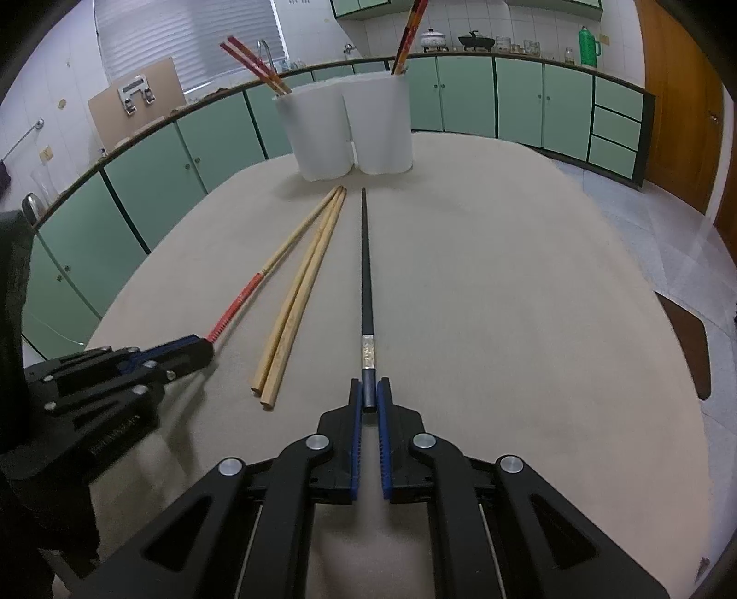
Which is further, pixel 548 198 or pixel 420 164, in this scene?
pixel 420 164

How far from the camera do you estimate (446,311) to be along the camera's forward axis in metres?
0.155

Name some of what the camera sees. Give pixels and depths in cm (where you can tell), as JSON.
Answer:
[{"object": "black chopstick", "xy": [365, 276], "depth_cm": 17.8}, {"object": "green flask", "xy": [589, 46]}]

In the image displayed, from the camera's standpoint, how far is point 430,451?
0.242 feet

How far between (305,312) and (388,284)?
0.182 feet

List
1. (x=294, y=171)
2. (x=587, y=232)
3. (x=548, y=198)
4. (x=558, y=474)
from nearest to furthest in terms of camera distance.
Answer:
(x=558, y=474) → (x=587, y=232) → (x=548, y=198) → (x=294, y=171)

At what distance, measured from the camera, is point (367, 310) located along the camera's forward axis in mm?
157

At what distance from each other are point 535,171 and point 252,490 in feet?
1.241

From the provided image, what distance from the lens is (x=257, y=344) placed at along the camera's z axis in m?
0.163

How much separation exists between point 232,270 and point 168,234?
0.238 metres

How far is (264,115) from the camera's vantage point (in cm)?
125.1

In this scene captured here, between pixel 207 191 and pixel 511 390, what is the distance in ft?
5.264

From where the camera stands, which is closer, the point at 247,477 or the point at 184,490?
the point at 247,477

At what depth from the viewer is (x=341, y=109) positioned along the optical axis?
0.240 m

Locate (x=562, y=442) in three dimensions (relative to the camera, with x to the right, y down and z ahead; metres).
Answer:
(0.086, 0.057, 0.094)

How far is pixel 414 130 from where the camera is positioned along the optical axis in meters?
2.110

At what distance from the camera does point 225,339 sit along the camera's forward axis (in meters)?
0.171

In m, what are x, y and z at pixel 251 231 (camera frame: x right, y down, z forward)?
(-0.121, -0.084, 0.265)
